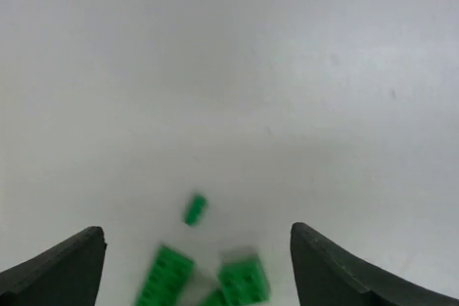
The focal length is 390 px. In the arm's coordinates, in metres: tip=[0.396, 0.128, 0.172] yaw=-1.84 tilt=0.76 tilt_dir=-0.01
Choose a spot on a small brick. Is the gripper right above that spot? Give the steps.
Small brick: pixel (196, 210)
Where the gripper would land: (251, 181)
Offset right in the picture ≈ -0.041 m
Offset up in the picture ≈ -0.023 m
Picture right, in the arm's axes = (cos(yaw), sin(yaw)) = (cos(-1.84), sin(-1.84)) = (-0.266, -0.964)
Picture up, in the arm's axes = (-sin(yaw), cos(yaw)) = (0.964, -0.266)
Move = offset right × picture right + offset up × picture up = -0.041 × (-0.266, -0.964) + (-0.023) × (0.964, -0.266) = (-0.011, 0.046) m
Target = tip + move = (0.396, 0.128) + (-0.011, 0.046) = (0.385, 0.174) m
Distance to move = √((-0.011)² + 0.046²) = 0.047 m
Lined up (within 0.02 m)? 0.047 ≥ 0.02, so no
